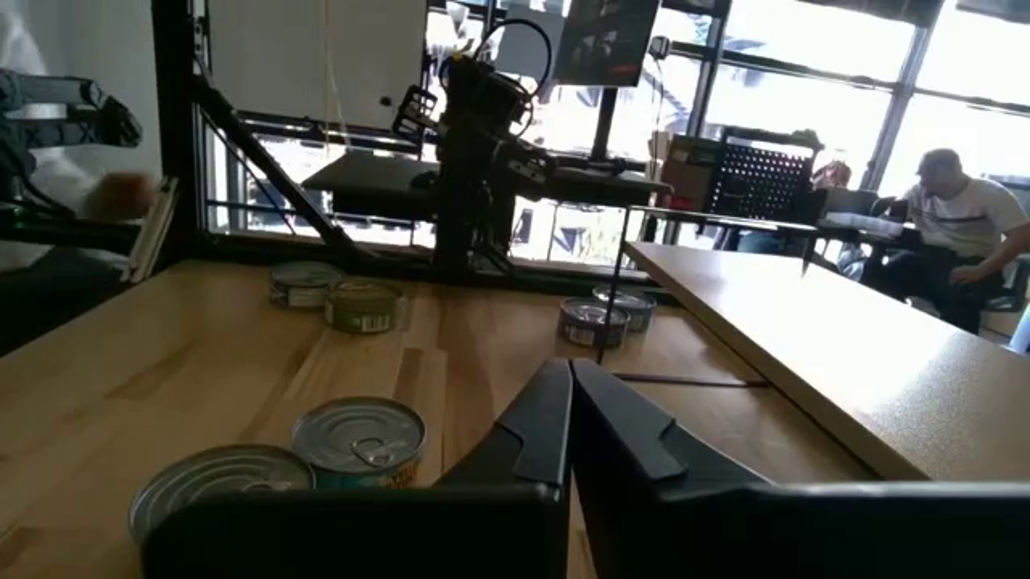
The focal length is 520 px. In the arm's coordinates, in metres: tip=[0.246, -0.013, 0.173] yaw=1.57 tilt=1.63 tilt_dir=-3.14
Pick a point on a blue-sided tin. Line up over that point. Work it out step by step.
Blue-sided tin: pixel (359, 436)
Where the gripper would land: below the picture
Error right in the picture ≈ -0.095 m
Error up in the picture ≈ 0.196 m
Picture right, in the arm's axes = (cos(yaw), sin(yaw)) = (cos(1.57), sin(1.57)) = (0.001, 1.000)
Picture up, in the arm's axes = (-sin(yaw), cos(yaw)) = (-1.000, 0.001)
Move = error right * picture right + error up * picture up = -0.095 * (0.001, 1.000) + 0.196 * (-1.000, 0.001) = (-0.196, -0.095) m
Target = tip + move = (0.246, -0.013) + (-0.196, -0.095) = (0.050, -0.108) m
Length of the move = sqrt((-0.196)^2 + (-0.095)^2) = 0.218 m
Lined up before moving (within 0.02 m)? 0.218 >= 0.02, so no
